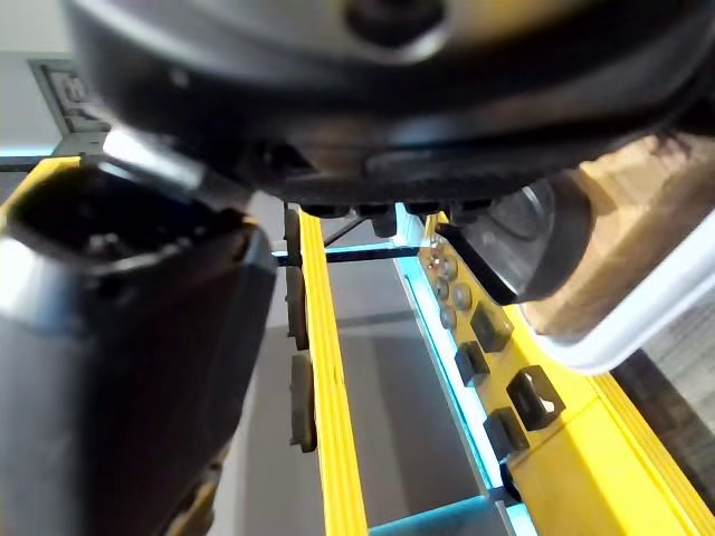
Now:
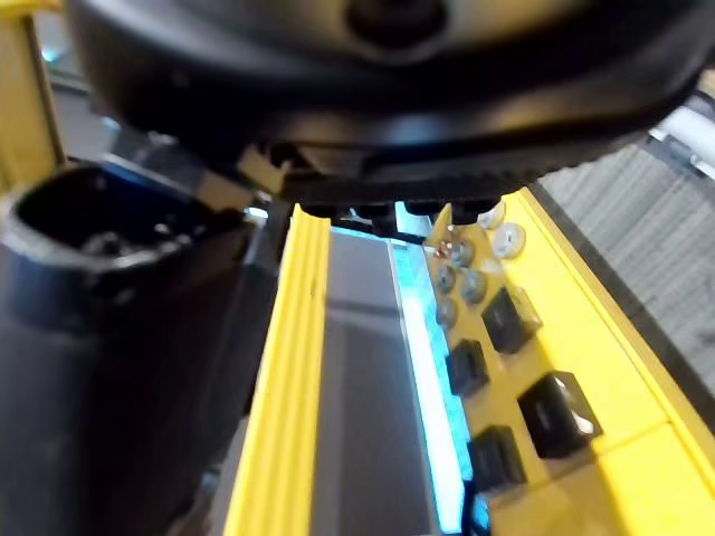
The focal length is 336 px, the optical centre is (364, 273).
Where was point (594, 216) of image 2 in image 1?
hidden
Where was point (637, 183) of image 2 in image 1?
hidden
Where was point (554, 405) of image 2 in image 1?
[527, 393]
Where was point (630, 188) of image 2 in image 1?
hidden
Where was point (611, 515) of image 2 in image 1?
[579, 465]
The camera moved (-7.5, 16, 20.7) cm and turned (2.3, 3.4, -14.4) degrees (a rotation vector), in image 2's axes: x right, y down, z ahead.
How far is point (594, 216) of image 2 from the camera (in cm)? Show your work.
Match in image 1: hidden, so can't triangulate
Estimated depth ≈ 88.8 cm
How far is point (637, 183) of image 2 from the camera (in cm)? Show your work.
Match in image 1: hidden, so can't triangulate
Estimated depth ≈ 79.3 cm
